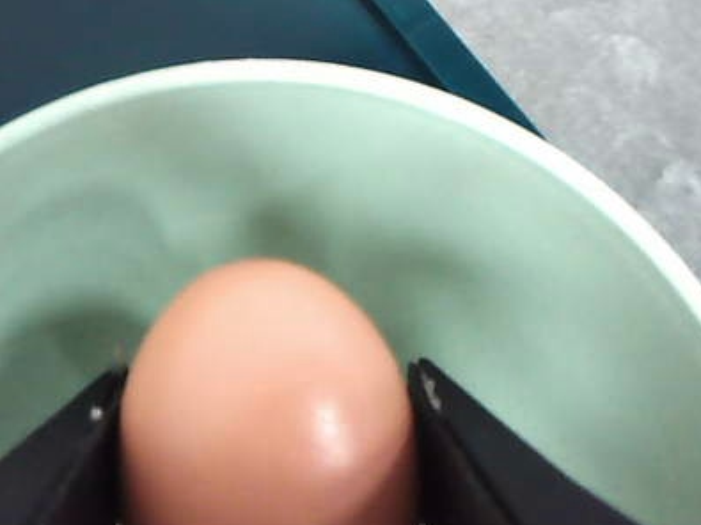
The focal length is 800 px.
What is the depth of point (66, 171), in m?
0.12
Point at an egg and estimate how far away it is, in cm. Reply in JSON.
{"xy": [267, 440], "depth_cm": 9.7}
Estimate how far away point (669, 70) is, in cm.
18.1
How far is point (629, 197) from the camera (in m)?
0.17
